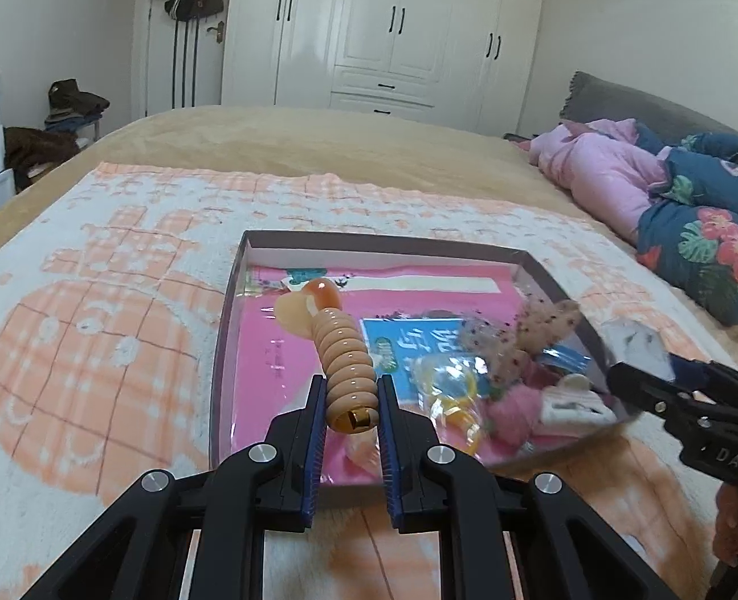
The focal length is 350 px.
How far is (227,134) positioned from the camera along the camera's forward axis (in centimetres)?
76.8

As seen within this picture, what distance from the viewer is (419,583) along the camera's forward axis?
12.8 centimetres

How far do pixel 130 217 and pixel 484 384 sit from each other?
1.380 ft

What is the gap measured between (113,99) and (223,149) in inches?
98.24

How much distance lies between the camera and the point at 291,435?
3.38 inches

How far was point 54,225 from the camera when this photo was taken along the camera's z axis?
0.303 meters

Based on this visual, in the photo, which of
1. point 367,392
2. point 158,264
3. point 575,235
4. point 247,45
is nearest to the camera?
point 367,392

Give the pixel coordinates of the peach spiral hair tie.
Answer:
(342, 364)

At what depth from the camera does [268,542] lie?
135 mm

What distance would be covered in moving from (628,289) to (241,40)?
255.2 centimetres

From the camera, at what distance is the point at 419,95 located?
7.460 feet

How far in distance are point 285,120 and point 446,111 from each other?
1.825 m

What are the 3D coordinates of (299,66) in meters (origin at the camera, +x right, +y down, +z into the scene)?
(-0.459, -1.619, 2.015)

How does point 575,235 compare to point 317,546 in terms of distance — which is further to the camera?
point 575,235

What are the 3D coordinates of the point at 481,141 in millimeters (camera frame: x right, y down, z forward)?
(521, -722, 1431)

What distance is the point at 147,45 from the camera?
1.939m

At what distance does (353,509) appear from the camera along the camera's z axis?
15.9 centimetres

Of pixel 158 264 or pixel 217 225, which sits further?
pixel 217 225
